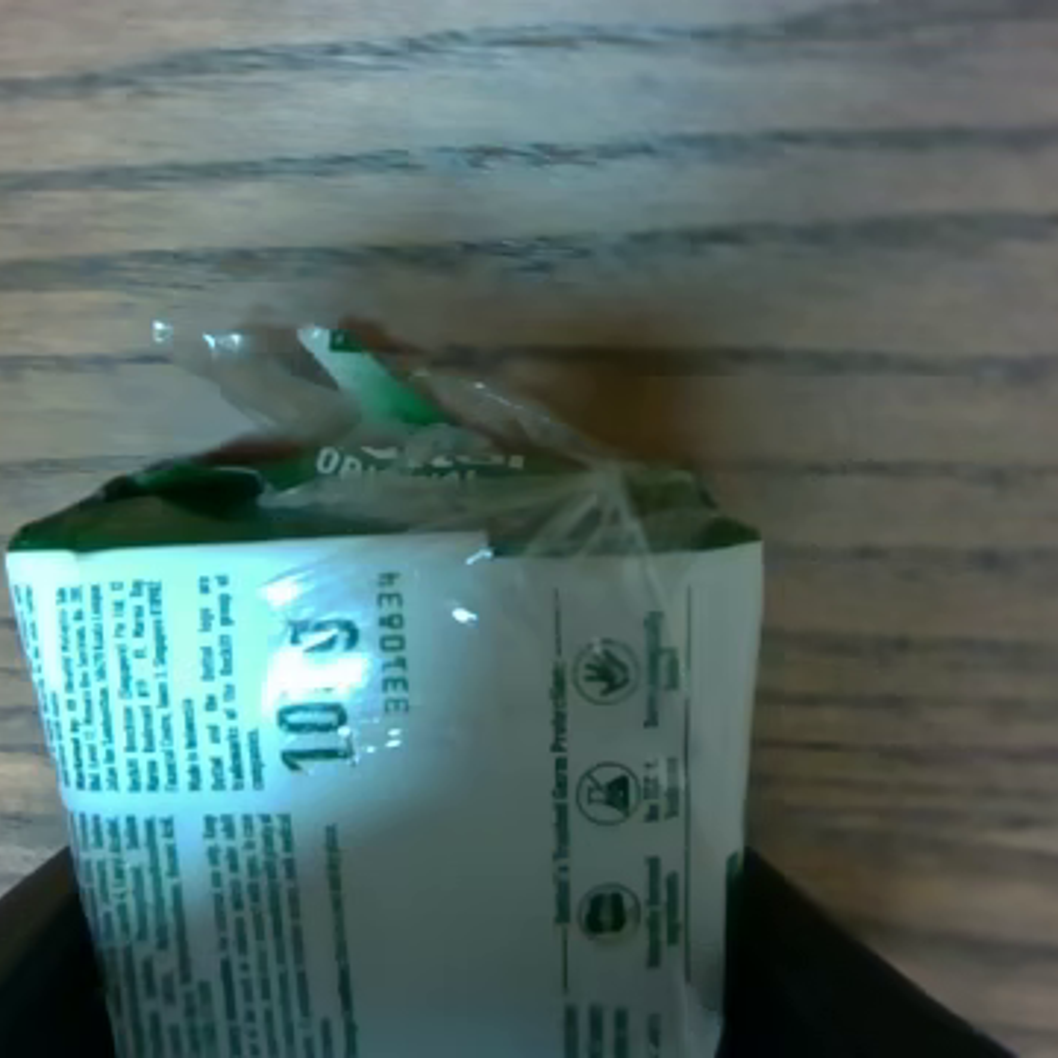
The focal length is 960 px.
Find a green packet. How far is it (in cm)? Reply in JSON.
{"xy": [392, 633], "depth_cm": 6.5}
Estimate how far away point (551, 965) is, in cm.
6.9
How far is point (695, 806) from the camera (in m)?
0.068
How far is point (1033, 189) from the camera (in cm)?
8.4
